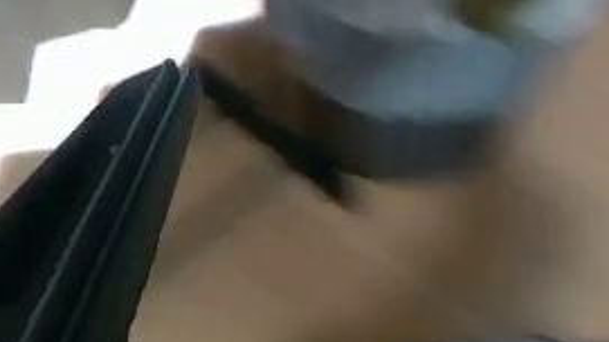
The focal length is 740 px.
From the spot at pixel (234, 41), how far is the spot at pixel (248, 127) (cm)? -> approx 19.2 centimeters
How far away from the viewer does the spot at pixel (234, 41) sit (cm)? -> The spot at pixel (234, 41) sits about 126.9 centimeters away.
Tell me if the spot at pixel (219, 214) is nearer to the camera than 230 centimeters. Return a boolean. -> True
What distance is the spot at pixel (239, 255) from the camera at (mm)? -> It's about 1033 millimeters away.
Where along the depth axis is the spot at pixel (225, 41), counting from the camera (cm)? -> It's roughly 126.8 centimeters from the lens.
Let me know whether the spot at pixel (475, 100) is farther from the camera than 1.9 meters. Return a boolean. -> False
